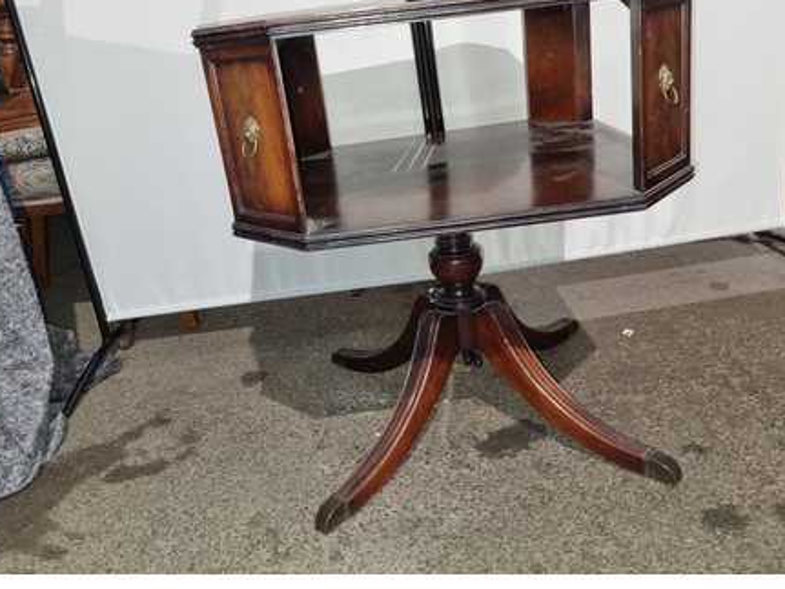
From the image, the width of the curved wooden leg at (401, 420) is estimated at 0.05 m.
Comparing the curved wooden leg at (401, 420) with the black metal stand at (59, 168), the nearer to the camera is the curved wooden leg.
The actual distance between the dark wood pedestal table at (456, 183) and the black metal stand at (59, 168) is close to 0.78 m.
